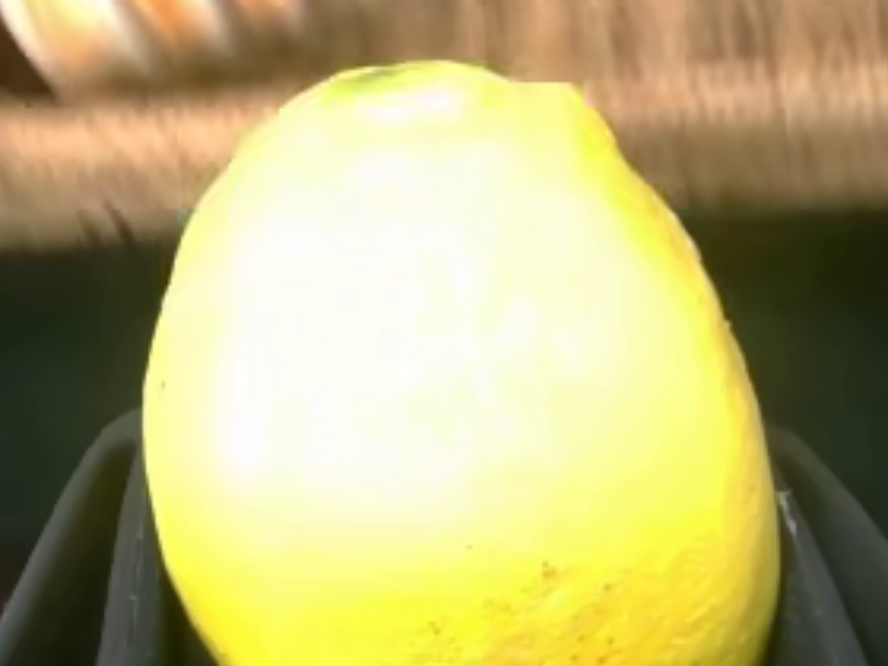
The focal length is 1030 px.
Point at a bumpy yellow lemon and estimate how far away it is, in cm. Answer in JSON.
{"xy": [461, 489], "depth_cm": 8.9}
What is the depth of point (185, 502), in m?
0.10
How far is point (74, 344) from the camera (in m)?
0.24
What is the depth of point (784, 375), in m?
0.23
